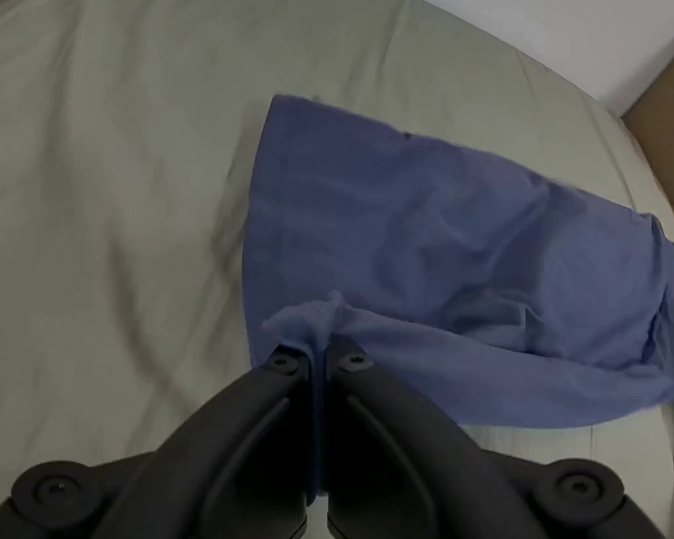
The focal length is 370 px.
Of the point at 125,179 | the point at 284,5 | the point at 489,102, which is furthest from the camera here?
the point at 489,102

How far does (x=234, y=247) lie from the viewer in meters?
0.206

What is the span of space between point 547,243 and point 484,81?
36.6cm

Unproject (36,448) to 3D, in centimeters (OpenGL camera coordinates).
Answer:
(-13.0, -9.0, -12.1)

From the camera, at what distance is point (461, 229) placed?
214 millimetres

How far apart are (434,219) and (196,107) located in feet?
0.615

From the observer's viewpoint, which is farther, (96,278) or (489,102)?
(489,102)

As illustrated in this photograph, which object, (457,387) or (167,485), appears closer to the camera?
(167,485)

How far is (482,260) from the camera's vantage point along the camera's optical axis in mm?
214

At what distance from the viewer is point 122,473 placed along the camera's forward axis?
0.059m

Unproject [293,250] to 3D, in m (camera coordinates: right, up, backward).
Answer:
(-0.022, 0.009, -0.184)

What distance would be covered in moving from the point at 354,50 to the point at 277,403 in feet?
1.310

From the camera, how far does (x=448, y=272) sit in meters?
0.206

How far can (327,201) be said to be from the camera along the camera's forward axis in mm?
197

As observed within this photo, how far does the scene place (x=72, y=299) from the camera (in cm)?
15.6

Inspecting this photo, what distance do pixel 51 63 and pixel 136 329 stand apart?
0.234 metres

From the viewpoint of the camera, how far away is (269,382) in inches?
3.50

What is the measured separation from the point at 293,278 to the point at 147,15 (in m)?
0.313

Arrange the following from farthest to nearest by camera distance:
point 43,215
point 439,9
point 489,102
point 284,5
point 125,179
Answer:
point 439,9, point 489,102, point 284,5, point 125,179, point 43,215

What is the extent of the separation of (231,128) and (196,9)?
0.193 meters

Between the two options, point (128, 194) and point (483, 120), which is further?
point (483, 120)

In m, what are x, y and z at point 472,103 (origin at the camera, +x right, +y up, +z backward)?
(0.173, 0.199, -0.411)

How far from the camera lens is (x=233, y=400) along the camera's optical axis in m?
0.081
